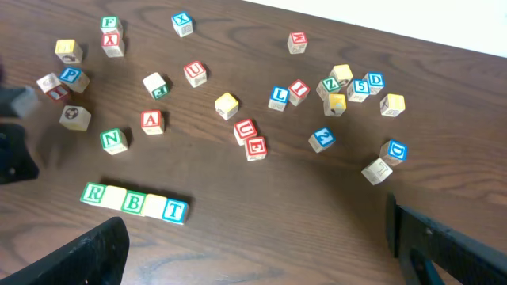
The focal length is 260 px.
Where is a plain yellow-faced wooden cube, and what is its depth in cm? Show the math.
Position in the image: (155, 202)
Endpoints: (151, 217), (156, 196)
Apparent span = √((156 − 151)² + (217 − 196)²) = 22 px
Physical span ≈ 3.1 cm
Depth = focal length × physical span ÷ apparent span = 260 × 3.1 ÷ 22 = 36.6 cm
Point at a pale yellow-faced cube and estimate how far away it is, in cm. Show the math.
Position in the image: (393, 101)
Endpoints: (392, 94), (392, 116)
Apparent span = 116 − 94 = 22 px
Physical span ≈ 4.2 cm
Depth = focal length × physical span ÷ apparent span = 260 × 4.2 ÷ 22 = 49.6 cm
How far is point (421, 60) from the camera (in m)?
0.561
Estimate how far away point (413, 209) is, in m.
0.433
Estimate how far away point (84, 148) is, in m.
0.427
